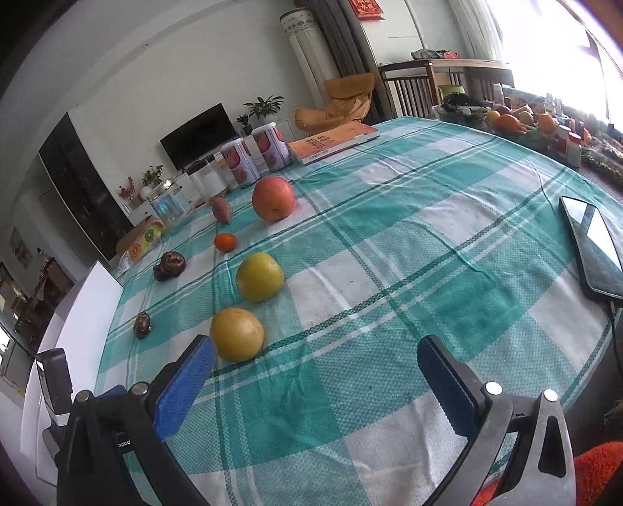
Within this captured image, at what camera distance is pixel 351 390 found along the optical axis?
0.155 meters

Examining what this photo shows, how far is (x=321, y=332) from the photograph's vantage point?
7.88 inches

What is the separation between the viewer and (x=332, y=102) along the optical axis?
195.1 centimetres

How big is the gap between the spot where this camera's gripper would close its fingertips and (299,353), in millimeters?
74

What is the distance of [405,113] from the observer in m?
1.849

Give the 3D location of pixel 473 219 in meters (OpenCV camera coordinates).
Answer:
(0.179, -0.056, 0.226)

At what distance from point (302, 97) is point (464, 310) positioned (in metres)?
3.057

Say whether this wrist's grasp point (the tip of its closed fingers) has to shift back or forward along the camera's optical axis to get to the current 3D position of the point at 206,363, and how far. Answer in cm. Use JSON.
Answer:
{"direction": "back", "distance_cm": 3.1}

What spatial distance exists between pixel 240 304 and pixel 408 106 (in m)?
2.355

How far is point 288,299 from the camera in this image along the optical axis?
0.240 meters

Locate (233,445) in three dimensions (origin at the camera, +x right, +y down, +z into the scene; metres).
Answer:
(-0.065, 0.141, 0.143)

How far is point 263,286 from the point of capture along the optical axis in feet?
0.755

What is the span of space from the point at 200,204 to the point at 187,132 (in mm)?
2452

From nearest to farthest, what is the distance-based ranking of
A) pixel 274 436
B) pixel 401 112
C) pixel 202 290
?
pixel 274 436 → pixel 202 290 → pixel 401 112

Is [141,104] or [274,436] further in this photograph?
[141,104]

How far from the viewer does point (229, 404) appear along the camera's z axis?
17.3cm

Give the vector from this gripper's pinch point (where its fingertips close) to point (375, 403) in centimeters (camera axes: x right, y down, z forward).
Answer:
(4.0, 5.6, 1.3)

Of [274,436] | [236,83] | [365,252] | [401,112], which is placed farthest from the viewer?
[236,83]

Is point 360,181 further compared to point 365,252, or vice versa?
point 360,181

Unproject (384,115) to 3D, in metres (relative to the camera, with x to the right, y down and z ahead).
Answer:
(0.722, -1.591, 2.054)

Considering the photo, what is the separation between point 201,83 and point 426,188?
299.3 cm

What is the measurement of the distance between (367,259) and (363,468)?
0.628 ft

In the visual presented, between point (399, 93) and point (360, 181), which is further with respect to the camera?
point (399, 93)

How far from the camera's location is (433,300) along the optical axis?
0.181 m

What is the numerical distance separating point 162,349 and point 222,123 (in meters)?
2.862

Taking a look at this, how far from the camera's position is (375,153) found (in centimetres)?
43.5

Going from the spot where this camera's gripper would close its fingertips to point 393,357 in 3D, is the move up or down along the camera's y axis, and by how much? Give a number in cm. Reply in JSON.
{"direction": "down", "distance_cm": 2.9}
